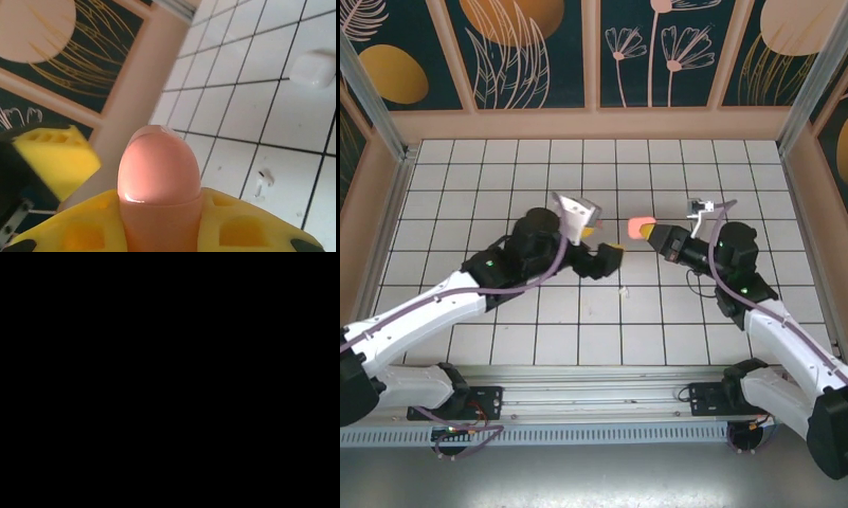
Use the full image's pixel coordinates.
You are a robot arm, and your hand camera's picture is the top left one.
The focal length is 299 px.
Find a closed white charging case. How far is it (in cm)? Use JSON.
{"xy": [315, 70], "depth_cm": 36.2}
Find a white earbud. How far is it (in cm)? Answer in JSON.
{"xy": [262, 182], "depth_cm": 37.7}
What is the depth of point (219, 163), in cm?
46.7
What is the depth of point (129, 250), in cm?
7.0
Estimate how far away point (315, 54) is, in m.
0.376
